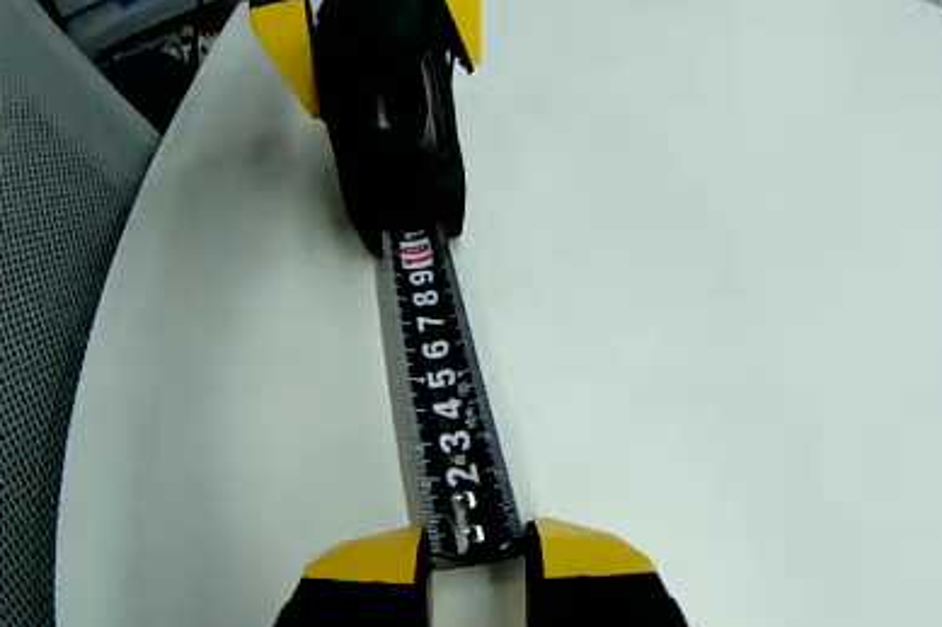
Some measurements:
Operator: Hey, how wide's the tape measure @ [451, 444]?
Robot: 0.025 m.
